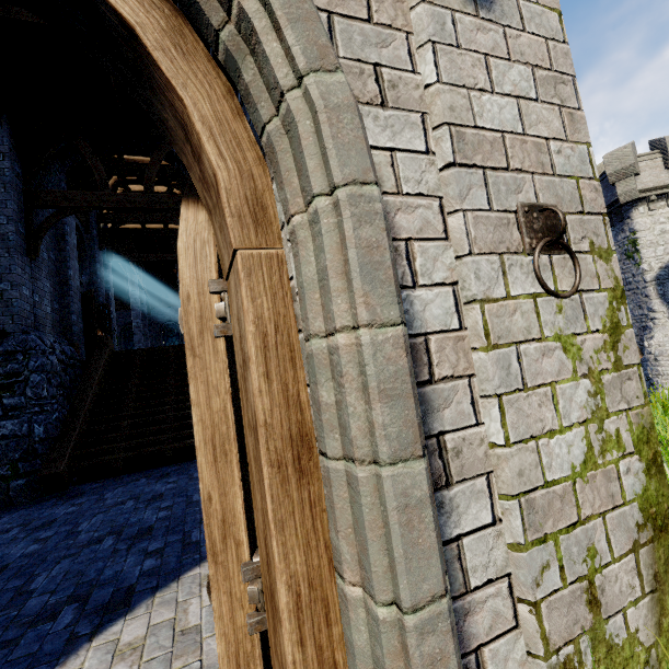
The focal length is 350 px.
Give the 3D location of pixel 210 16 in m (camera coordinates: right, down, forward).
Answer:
(-0.39, -1.00, 1.09)

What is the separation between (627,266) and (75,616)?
96.4 ft

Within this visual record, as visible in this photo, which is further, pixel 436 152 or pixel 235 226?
pixel 436 152

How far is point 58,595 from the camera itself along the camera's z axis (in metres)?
3.23

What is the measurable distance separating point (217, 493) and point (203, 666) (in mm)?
1564

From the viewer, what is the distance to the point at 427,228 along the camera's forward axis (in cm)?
140

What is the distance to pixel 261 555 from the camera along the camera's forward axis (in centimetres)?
137

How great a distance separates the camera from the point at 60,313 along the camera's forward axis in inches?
425

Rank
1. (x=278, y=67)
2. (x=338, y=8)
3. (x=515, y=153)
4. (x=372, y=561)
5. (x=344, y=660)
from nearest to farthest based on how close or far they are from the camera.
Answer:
(x=372, y=561)
(x=278, y=67)
(x=344, y=660)
(x=338, y=8)
(x=515, y=153)

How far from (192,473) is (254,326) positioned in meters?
7.02

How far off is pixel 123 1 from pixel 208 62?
0.30m

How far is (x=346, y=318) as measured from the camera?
0.97 m

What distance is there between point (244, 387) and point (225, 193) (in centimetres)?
69

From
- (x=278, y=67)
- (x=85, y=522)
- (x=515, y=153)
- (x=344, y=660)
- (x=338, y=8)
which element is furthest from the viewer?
(x=85, y=522)

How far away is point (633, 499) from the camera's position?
60.8 inches

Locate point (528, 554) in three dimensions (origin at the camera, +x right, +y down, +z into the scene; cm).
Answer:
(71, 81, 130)

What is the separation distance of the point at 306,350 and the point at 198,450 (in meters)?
0.80

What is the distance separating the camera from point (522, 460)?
1.35 m

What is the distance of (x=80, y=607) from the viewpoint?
299 cm

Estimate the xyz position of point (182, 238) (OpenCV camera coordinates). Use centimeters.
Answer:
(-73, -46, 167)

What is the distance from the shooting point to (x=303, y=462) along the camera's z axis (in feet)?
3.75

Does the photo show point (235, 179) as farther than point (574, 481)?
No
